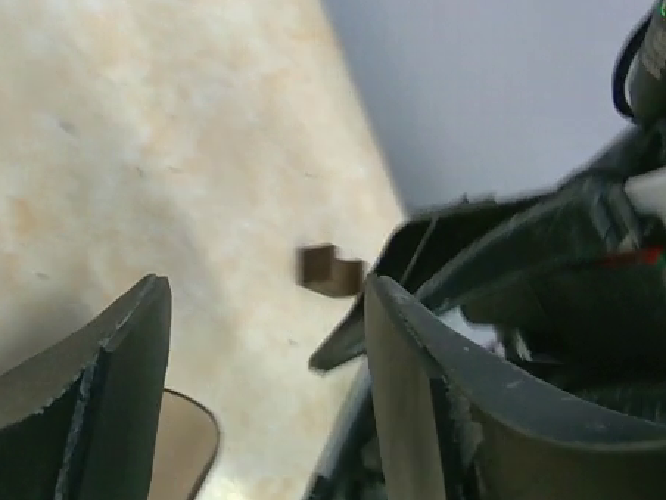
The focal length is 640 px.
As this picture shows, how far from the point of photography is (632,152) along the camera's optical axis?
0.279 meters

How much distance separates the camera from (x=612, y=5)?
23.98 inches

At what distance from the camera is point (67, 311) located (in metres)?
0.301

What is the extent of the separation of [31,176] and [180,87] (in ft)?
0.456

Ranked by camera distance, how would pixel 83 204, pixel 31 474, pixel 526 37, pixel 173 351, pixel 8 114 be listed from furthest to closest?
pixel 526 37
pixel 173 351
pixel 83 204
pixel 8 114
pixel 31 474

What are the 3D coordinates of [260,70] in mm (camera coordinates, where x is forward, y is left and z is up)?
(495, 59, 143)

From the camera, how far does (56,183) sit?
1.001 feet

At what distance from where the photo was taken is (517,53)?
25.93 inches

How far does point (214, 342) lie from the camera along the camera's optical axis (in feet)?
1.307

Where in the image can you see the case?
(184, 447)

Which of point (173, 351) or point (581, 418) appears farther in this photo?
point (173, 351)

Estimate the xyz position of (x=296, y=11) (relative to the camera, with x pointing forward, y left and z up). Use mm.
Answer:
(568, 34, 218)

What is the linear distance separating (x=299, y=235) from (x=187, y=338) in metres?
0.161

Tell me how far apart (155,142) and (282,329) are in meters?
0.169

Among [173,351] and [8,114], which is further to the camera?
[173,351]

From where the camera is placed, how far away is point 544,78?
66.6cm

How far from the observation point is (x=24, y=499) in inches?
2.45

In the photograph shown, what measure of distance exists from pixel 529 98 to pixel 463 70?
0.074 m
